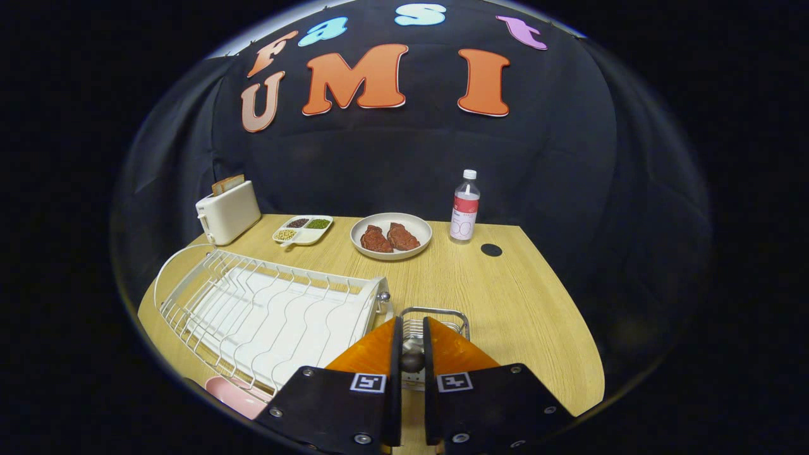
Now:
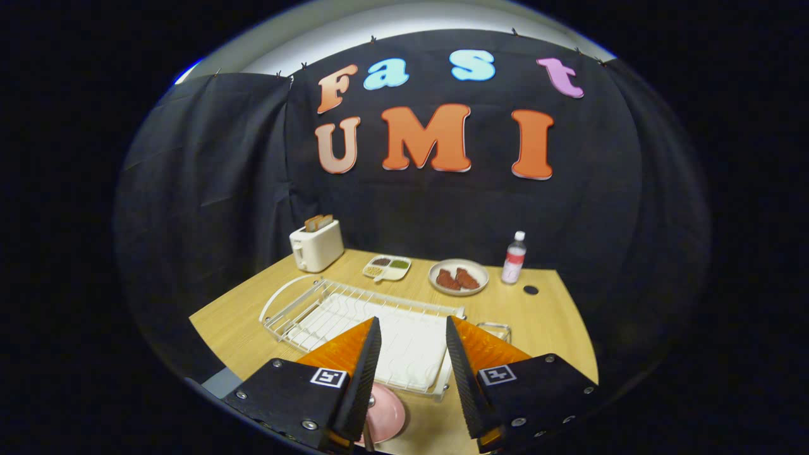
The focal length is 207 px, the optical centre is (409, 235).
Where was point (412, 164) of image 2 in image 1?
[335, 106]
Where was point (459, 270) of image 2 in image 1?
[392, 226]
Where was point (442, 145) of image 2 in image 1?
[371, 82]
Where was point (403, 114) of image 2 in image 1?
[330, 59]
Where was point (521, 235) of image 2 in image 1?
[471, 174]
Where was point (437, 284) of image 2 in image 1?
[361, 245]
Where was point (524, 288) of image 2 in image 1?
[483, 247]
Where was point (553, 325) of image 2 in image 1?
[529, 298]
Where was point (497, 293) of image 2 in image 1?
[445, 255]
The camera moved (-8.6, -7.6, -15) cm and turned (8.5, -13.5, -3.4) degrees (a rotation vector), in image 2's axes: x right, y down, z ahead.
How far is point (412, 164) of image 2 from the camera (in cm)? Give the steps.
In image 1: (335, 106)
Lens distortion: too large to triangulate
Depth ≈ 73.1 cm
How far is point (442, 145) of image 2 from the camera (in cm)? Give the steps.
In image 1: (371, 82)
Lens distortion: too large to triangulate
Depth ≈ 65.6 cm
